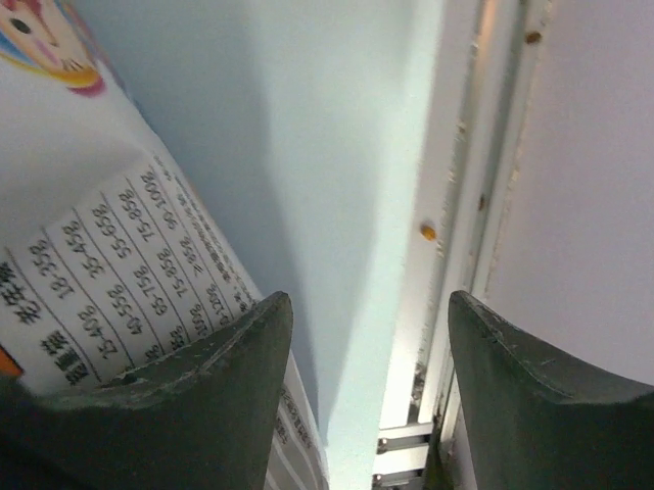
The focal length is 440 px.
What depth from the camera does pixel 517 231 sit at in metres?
0.262

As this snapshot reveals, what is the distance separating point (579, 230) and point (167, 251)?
0.644 feet

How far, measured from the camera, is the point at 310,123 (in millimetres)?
182

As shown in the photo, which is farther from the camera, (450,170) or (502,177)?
(502,177)

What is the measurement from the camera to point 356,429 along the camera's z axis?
24.5cm

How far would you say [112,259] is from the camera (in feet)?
0.333

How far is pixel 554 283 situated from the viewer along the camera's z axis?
0.231m

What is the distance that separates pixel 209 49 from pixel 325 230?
0.278 ft

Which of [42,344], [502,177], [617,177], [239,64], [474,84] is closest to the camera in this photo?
[42,344]

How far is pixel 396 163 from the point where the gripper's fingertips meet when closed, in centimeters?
7.4

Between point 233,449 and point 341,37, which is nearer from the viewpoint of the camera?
point 233,449

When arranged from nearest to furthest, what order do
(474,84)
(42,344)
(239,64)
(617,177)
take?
(42,344) < (239,64) < (617,177) < (474,84)

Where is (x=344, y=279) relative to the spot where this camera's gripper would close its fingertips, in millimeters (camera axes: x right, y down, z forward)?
(-4, -2, 62)

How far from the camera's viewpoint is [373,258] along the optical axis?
0.210 m

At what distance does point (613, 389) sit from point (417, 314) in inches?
7.37

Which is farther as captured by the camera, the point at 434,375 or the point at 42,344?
the point at 434,375

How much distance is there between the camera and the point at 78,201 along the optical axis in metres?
0.100

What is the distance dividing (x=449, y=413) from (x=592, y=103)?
0.750 feet

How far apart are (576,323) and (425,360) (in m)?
0.089

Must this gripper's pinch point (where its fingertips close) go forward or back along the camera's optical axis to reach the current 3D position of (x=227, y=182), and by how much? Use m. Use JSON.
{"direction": "forward", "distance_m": 0.033}

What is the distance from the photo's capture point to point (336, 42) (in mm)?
174

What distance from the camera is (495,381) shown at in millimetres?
89

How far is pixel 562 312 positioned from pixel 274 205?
0.161 m

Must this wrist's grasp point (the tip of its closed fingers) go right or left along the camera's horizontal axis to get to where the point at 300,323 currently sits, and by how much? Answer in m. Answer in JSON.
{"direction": "left", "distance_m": 0.025}

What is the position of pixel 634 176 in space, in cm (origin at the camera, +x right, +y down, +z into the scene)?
(13.6, -3.1, 18.1)

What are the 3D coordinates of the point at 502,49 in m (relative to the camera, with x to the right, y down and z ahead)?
(0.092, -0.103, 0.223)

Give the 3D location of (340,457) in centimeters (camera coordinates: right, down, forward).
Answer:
(0.8, 12.2, 25.0)
